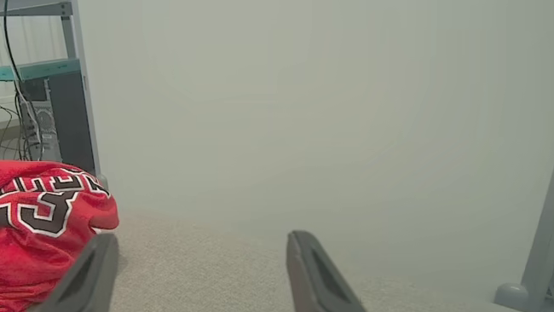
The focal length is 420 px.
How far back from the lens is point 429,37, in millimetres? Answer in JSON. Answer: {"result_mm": 644}
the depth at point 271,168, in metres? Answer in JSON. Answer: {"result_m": 0.819}
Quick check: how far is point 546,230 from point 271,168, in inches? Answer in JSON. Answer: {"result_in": 16.7}
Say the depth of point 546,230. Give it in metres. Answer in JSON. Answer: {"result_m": 0.623}
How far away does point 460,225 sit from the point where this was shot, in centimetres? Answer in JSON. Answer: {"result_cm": 67.4}
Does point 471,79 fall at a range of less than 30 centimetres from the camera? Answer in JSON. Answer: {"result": false}
